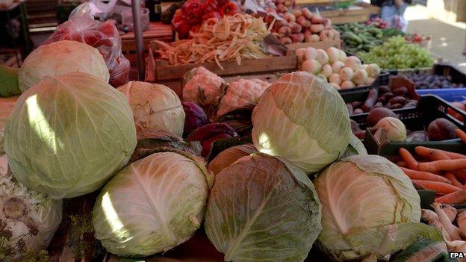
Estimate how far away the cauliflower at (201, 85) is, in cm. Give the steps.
Opposite edges: (182, 83), (226, 83)
True size ≈ 30.8 cm
Apparent size = 226 - 182 = 44 px
Focal length ≈ 450 px
Depth = focal length * true size / apparent size = 450 * 30.8 / 44 = 315.0 cm
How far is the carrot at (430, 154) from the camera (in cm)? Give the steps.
Opposite edges: (414, 150), (450, 158)
True size ≈ 23.5 cm
Apparent size = sqrt((450 - 414)^2 + (158 - 150)^2) = 37 px
Depth = focal length * true size / apparent size = 450 * 23.5 / 37 = 285.8 cm
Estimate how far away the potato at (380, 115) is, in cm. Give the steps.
Opposite edges: (366, 122), (394, 112)
True size ≈ 22.3 cm
Apparent size = sqrt((394 - 366)^2 + (122 - 112)^2) = 30 px
Depth = focal length * true size / apparent size = 450 * 22.3 / 30 = 334.5 cm
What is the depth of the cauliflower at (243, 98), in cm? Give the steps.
Opposite edges: (220, 100), (270, 83)
True size ≈ 34.6 cm
Apparent size = sqrt((270 - 220)^2 + (100 - 83)^2) = 53 px
Depth = focal length * true size / apparent size = 450 * 34.6 / 53 = 293.8 cm
